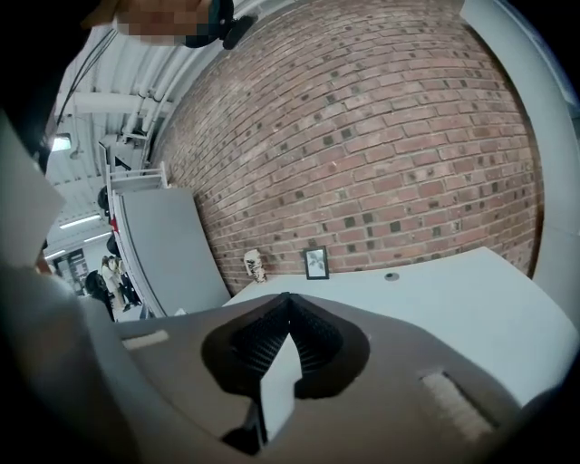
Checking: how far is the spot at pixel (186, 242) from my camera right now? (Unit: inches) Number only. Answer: 32
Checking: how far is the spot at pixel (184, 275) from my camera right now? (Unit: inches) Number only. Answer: 29
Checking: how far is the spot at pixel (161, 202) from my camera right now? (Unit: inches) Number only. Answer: 27
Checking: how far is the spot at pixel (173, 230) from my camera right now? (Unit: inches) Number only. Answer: 29
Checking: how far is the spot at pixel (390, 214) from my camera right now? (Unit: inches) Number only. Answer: 18
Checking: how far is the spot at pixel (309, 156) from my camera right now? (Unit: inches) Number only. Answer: 21
